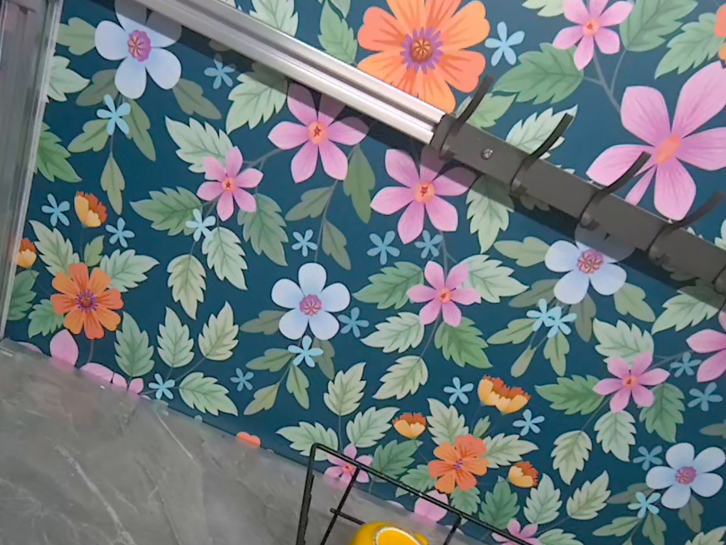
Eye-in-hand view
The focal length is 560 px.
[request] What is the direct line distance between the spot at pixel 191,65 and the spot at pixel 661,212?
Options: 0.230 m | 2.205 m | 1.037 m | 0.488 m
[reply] 0.488 m
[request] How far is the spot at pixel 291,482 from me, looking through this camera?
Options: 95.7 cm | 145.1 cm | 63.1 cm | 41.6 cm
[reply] 63.1 cm
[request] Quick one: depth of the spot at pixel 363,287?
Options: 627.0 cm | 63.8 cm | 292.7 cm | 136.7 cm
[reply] 63.8 cm
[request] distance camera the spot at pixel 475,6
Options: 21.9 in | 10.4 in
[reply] 21.9 in
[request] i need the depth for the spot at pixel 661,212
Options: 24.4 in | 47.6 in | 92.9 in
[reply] 24.4 in
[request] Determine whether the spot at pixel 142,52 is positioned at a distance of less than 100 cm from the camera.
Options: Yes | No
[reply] Yes
